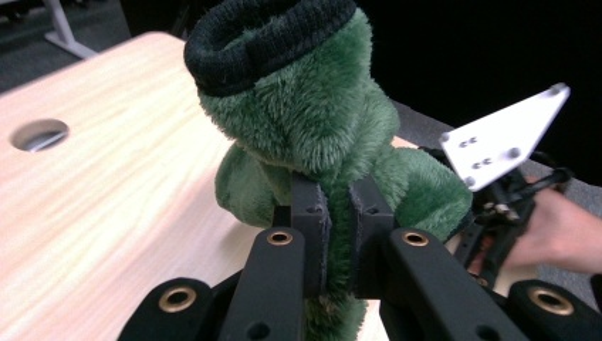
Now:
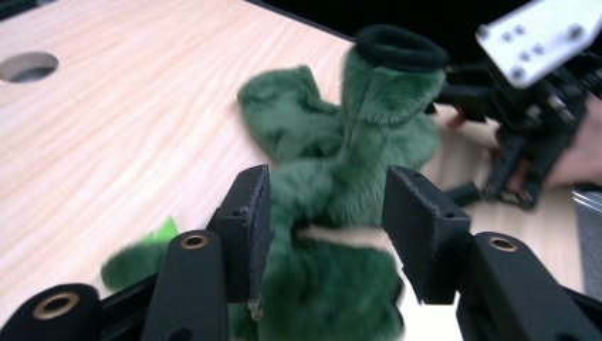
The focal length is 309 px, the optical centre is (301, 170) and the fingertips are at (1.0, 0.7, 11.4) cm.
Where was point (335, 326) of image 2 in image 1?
out of view
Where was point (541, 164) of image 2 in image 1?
[495, 256]
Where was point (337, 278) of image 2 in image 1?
out of view
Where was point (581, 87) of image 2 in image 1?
[523, 192]
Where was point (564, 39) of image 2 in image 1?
[506, 156]
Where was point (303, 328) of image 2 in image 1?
out of view
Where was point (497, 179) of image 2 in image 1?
[462, 258]
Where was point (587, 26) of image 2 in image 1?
[523, 150]
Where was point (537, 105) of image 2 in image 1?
[491, 203]
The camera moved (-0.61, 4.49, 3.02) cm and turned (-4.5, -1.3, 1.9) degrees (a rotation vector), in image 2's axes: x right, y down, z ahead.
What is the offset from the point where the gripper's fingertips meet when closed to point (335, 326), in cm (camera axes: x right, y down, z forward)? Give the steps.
In image 1: out of view, so can't triangulate
Depth ≈ 16.5 cm
Right of the camera = (x − centre x) × depth / focal length = (335 − 301) × 16.5 / 309 = 1.8 cm
Down from the camera = (y − centre y) × depth / focal length = (326 − 170) × 16.5 / 309 = 8.3 cm
From the fingertips = (right, down, depth) − fingertips = (1.8, 8.3, 16.5) − (1.0, 0.7, 11.4) = (0.8, 7.6, 5.1) cm
Between the fingers? no
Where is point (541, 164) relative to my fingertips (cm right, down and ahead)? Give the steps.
In image 1: (495, 256)
Lens distortion: small
With the camera's turn undone = (495, 256) rotated by (4.5, 1.3, -1.9) degrees = (504, 225)
Parallax in y = 225 − 164 = 61 px
Pixels from centre = 225 − 170 = 55 px
Depth = (focal length × move down − pixels from centre × move ahead) / parallax = (309 × 4.49 − 55 × 3.02) / 61 = (1387.41 − 166.1) / 61 = 1221.31 / 61 = 20.0 cm
Right of the camera ≈ 15.7 cm
Down from the camera ≈ -0.4 cm
From the fingertips = (right, down, depth) − fingertips = (15.7, -0.4, 20.0) − (1.0, 0.7, 11.4) = (14.7, -1.1, 8.6) cm
Between the fingers? no
